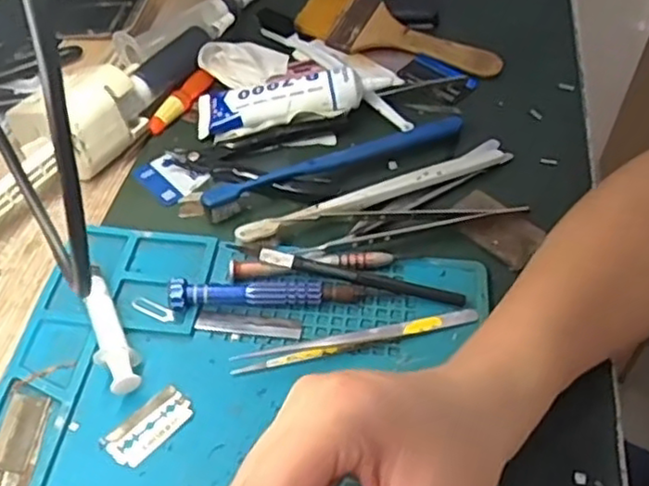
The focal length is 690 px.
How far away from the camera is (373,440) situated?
23.8 centimetres

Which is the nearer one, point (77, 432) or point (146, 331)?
point (77, 432)

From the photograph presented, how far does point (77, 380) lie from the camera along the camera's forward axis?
0.353 metres

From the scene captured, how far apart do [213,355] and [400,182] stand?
162 mm

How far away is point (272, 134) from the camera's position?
477 millimetres

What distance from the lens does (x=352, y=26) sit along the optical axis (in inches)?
21.65

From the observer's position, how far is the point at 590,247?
33.7 cm

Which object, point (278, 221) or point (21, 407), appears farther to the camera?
point (278, 221)

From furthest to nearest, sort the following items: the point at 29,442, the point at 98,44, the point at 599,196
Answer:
the point at 98,44, the point at 599,196, the point at 29,442

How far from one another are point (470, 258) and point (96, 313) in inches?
8.38

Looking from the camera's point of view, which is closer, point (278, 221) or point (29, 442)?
point (29, 442)

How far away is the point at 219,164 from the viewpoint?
0.455m

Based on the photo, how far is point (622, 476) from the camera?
328 mm

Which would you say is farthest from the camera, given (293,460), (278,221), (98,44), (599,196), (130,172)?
(98,44)

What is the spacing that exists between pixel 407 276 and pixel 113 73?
9.12 inches

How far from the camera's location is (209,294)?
0.381 meters

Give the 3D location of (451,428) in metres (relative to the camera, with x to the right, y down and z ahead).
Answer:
(0.046, 0.067, 0.252)

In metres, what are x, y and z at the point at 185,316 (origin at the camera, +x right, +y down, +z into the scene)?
(-0.076, 0.040, 0.378)

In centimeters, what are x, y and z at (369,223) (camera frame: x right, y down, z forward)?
(2.7, -1.2, 42.0)

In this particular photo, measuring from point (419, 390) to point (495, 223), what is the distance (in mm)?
193

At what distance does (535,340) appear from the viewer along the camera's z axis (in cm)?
29.9

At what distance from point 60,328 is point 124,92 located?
165 mm

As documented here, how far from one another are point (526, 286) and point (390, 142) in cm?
16.2
